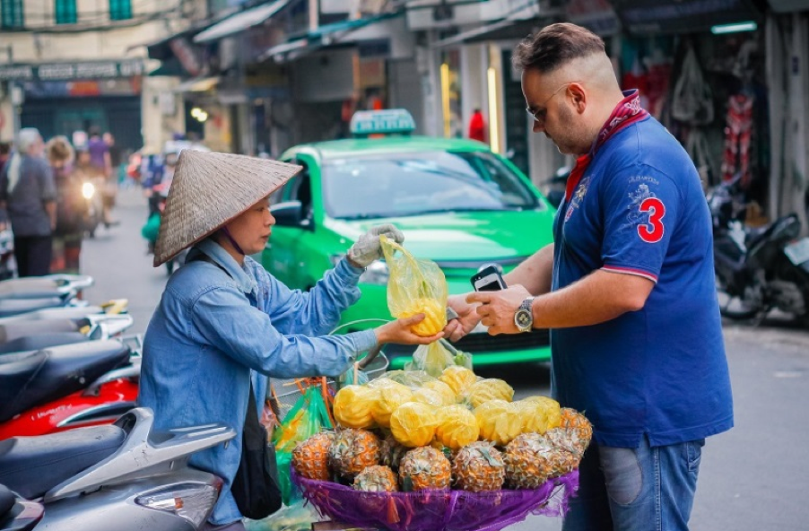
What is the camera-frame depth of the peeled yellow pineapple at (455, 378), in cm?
339.8
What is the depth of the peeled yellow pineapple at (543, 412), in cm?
301.0
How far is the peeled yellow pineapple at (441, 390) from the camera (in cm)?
327.3
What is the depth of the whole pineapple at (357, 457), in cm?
294.1
